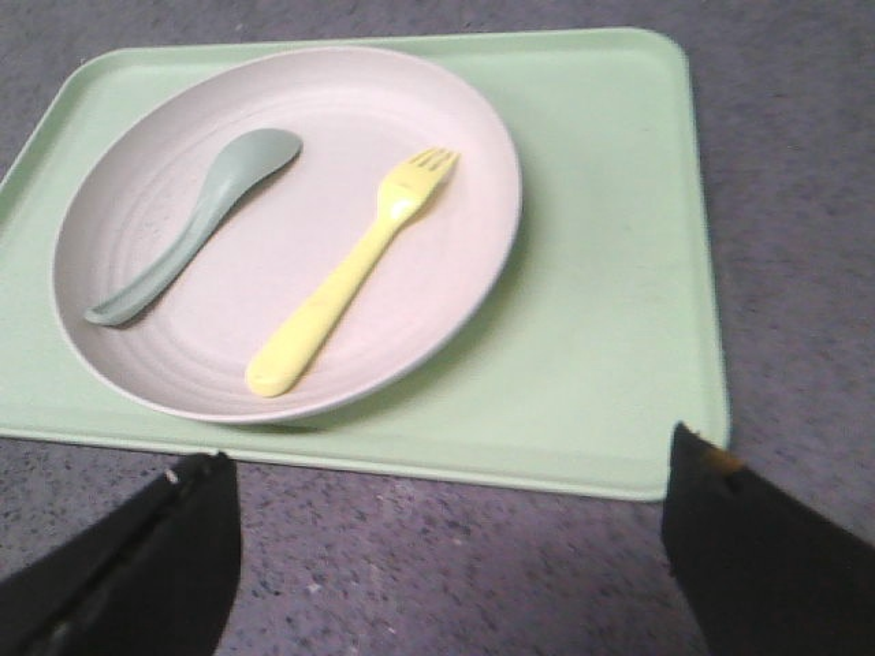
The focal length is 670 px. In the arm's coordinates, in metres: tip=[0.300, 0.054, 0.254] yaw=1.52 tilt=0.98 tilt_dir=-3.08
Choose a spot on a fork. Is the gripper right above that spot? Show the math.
Fork: at (412, 183)
Spot straight below the gripper: (520, 641)
Gap right in the image ≈ -0.034 m
Gap up in the image ≈ 0.202 m
Image right, in the arm's axes = (cos(yaw), sin(yaw)) = (cos(1.52), sin(1.52)) = (0.051, 0.999)
Image up, in the arm's axes = (-sin(yaw), cos(yaw)) = (-0.999, 0.051)
Move = gap right * image right + gap up * image up = -0.034 * (0.051, 0.999) + 0.202 * (-0.999, 0.051) = (-0.204, -0.024) m
New position = tip + move = (0.300, 0.054) + (-0.204, -0.024) = (0.096, 0.030) m
Distance to move = sqrt((-0.204)^2 + (-0.024)^2) = 0.205 m
Lined up (within 0.02 m)? 0.205 >= 0.02, so no
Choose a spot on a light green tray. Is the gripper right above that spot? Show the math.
Light green tray: at (566, 383)
Spot straight below the gripper: (520, 641)
Gap right in the image ≈ 0.026 m
Gap up in the image ≈ 0.093 m
Image right, in the arm's axes = (cos(yaw), sin(yaw)) = (cos(1.52), sin(1.52)) = (0.051, 0.999)
Image up, in the arm's axes = (-sin(yaw), cos(yaw)) = (-0.999, 0.051)
Move = gap right * image right + gap up * image up = 0.026 * (0.051, 0.999) + 0.093 * (-0.999, 0.051) = (-0.092, 0.031) m
New position = tip + move = (0.300, 0.054) + (-0.092, 0.031) = (0.208, 0.085) m
Distance to move = sqrt((-0.092)^2 + 0.031^2) = 0.097 m
Lined up (within 0.02 m)? 0.097 >= 0.02, so no
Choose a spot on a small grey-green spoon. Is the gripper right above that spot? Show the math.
Small grey-green spoon: at (256, 153)
Spot straight below the gripper: (520, 641)
Gap right in the image ≈ -0.117 m
Gap up in the image ≈ 0.233 m
Image right, in the arm's axes = (cos(yaw), sin(yaw)) = (cos(1.52), sin(1.52)) = (0.051, 0.999)
Image up, in the arm's axes = (-sin(yaw), cos(yaw)) = (-0.999, 0.051)
Move = gap right * image right + gap up * image up = -0.117 * (0.051, 0.999) + 0.233 * (-0.999, 0.051) = (-0.239, -0.105) m
New position = tip + move = (0.300, 0.054) + (-0.239, -0.105) = (0.061, -0.051) m
Distance to move = sqrt((-0.239)^2 + (-0.105)^2) = 0.261 m
Lined up (within 0.02 m)? 0.261 >= 0.02, so no
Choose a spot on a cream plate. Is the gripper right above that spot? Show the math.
Cream plate: at (365, 108)
Spot straight below the gripper: (520, 641)
Gap right in the image ≈ -0.063 m
Gap up in the image ≈ 0.268 m
Image right, in the arm's axes = (cos(yaw), sin(yaw)) = (cos(1.52), sin(1.52)) = (0.051, 0.999)
Image up, in the arm's axes = (-sin(yaw), cos(yaw)) = (-0.999, 0.051)
Move = gap right * image right + gap up * image up = -0.063 * (0.051, 0.999) + 0.268 * (-0.999, 0.051) = (-0.271, -0.049) m
New position = tip + move = (0.300, 0.054) + (-0.271, -0.049) = (0.029, 0.005) m
Distance to move = sqrt((-0.271)^2 + (-0.049)^2) = 0.275 m
Lined up (within 0.02 m)? 0.275 >= 0.02, so no
